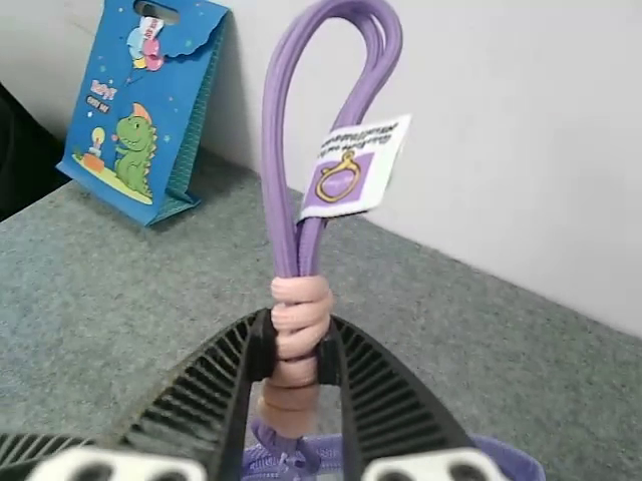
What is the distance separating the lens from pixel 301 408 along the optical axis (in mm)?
121

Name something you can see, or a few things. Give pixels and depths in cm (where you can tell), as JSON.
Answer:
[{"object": "blue gift bag", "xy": [141, 111], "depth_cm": 55.5}, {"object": "paper tag", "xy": [356, 165]}]

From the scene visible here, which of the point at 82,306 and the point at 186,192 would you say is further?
the point at 186,192

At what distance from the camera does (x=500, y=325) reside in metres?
0.456

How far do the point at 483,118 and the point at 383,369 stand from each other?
35.2 centimetres

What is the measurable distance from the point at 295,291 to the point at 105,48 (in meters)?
0.589

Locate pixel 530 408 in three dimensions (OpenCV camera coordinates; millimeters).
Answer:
(175, 146, 397)

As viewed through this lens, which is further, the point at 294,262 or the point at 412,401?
the point at 294,262

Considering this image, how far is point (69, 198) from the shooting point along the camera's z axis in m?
0.609

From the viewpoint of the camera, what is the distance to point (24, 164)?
773 mm

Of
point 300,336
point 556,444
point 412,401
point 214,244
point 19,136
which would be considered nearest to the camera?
point 412,401

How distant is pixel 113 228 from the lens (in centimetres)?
56.6

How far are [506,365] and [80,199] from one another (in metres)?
0.557

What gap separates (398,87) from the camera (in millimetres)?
433

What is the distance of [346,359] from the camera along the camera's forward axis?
0.108 m

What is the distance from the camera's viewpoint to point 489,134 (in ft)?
1.343

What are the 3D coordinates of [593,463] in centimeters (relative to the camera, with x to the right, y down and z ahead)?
(21.2, 17.9, 36.4)

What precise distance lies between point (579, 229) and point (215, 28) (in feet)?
1.389
